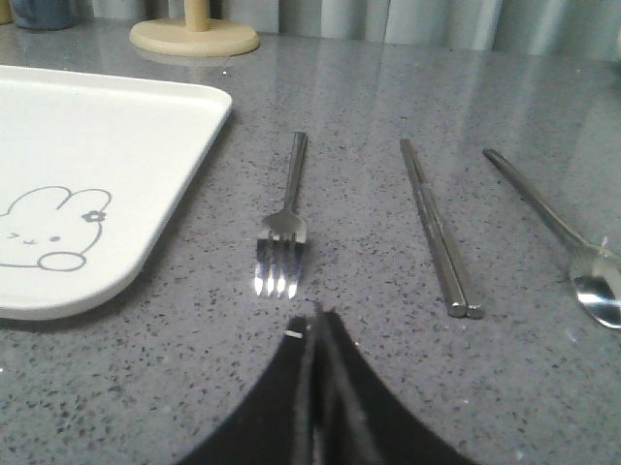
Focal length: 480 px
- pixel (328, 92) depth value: 45.7cm
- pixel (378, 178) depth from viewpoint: 31.3cm
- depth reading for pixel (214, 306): 20.3cm
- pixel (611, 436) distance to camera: 16.4cm
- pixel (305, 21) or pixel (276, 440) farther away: pixel (305, 21)
